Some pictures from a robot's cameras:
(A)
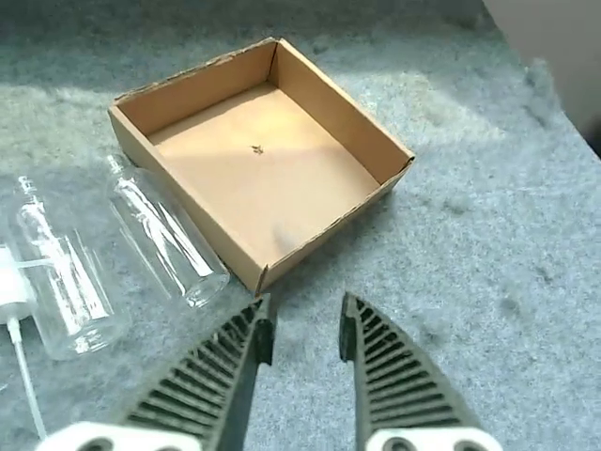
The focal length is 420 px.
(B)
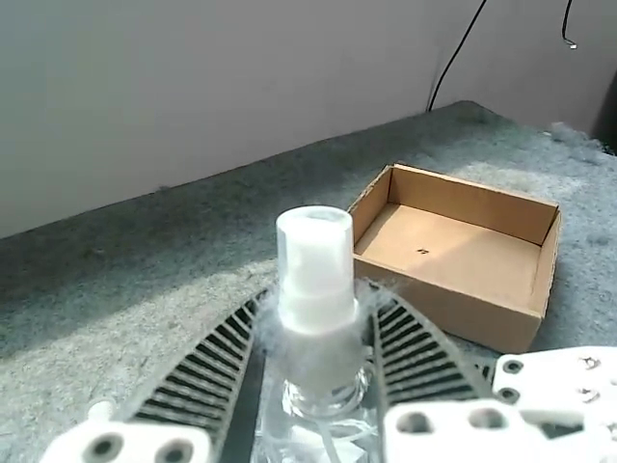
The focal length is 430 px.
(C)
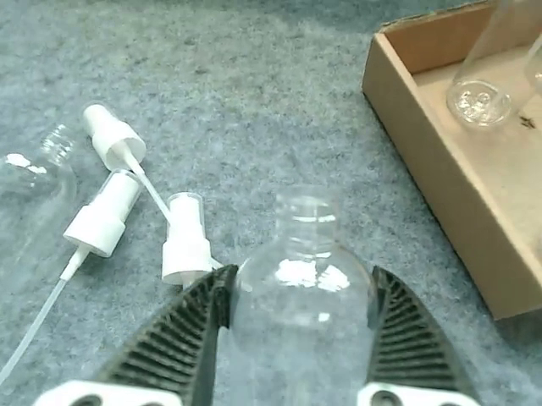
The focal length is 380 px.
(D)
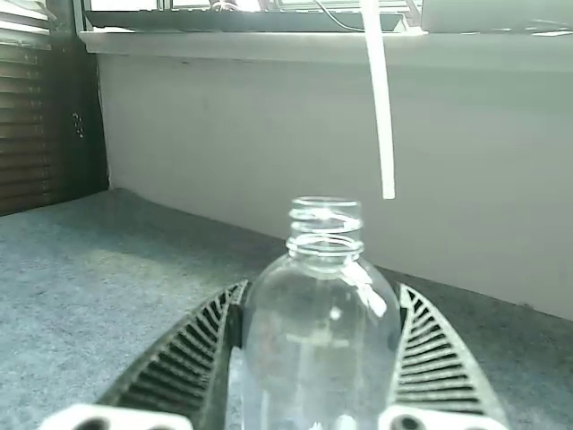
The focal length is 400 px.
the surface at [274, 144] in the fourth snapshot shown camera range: 55.2 centimetres.
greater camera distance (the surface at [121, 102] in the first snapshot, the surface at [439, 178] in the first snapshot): The surface at [439, 178] in the first snapshot.
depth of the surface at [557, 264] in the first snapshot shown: 35.2 centimetres.
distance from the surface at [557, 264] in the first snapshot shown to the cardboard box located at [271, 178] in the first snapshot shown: 24.5 centimetres.
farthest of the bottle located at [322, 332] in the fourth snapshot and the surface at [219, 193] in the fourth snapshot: The surface at [219, 193] in the fourth snapshot.
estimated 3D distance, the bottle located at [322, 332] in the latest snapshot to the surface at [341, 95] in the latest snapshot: 42.0 centimetres.
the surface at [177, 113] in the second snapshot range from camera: 44.2 centimetres.
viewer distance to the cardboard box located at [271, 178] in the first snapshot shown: 32.6 centimetres.
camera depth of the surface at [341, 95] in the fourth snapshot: 48.4 centimetres.
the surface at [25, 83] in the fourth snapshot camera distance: 62.1 centimetres.
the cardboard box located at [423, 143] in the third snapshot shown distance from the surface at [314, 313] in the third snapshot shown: 12.0 centimetres.
